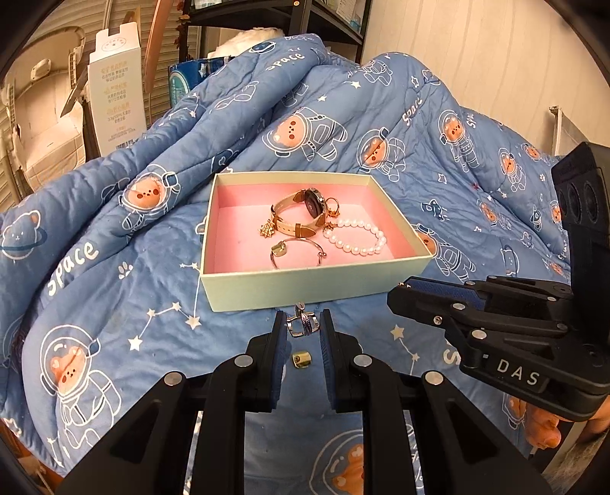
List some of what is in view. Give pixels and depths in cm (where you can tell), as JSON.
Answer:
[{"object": "pink-lined box", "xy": [263, 291], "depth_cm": 17.4}, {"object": "silver ring", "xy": [301, 323]}]

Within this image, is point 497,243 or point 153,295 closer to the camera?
point 153,295

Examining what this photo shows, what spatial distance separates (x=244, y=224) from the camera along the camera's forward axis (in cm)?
26.1

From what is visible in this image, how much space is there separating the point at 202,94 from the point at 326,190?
10.57 inches

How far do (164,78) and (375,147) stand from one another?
152.5cm

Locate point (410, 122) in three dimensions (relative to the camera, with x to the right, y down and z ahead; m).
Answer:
(0.185, -0.235, 0.331)

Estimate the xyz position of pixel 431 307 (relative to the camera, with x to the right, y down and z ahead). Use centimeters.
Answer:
(7.0, 2.8, 11.3)

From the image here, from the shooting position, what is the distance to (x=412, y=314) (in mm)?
122

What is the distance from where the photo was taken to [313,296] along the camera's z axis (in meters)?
0.194

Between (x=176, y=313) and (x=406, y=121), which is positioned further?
(x=406, y=121)

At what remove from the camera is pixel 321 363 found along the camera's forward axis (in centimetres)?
16.6

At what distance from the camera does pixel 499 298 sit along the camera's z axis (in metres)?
0.109

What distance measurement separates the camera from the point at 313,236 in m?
0.263

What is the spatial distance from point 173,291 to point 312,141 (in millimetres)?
247

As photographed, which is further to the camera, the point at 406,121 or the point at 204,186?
the point at 406,121

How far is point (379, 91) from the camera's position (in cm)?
27.9

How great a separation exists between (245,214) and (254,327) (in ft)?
0.476

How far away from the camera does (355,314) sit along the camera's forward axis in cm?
20.1
